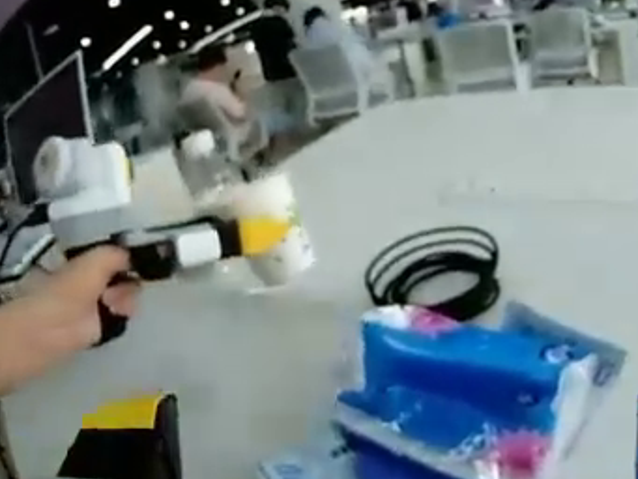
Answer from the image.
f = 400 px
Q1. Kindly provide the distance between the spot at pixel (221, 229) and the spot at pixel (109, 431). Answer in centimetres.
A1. 20.6 centimeters

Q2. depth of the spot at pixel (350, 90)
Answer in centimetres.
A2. 239.9 centimeters

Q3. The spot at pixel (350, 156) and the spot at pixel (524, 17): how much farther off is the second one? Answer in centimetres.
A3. 149.8 centimeters

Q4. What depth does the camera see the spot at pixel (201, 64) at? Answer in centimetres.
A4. 248.3 centimeters

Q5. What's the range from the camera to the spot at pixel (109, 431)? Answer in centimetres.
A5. 7.9 centimeters

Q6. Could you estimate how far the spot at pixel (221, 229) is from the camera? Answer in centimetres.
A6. 27.8 centimeters

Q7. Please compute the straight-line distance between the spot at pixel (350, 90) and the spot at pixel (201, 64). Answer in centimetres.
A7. 106.8 centimeters

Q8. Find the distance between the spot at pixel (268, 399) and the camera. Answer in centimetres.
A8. 28.7 centimeters

